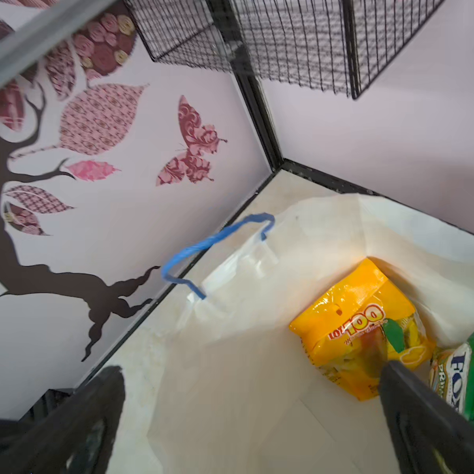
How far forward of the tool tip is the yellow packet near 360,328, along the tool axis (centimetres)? 16.2 cm
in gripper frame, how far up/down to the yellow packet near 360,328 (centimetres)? 15.2 cm down
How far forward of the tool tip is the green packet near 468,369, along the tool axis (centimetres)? 9.7 cm
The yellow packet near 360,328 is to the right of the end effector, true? yes
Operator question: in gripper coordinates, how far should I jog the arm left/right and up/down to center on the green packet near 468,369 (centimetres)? 20.0 cm to the right and 13.2 cm down
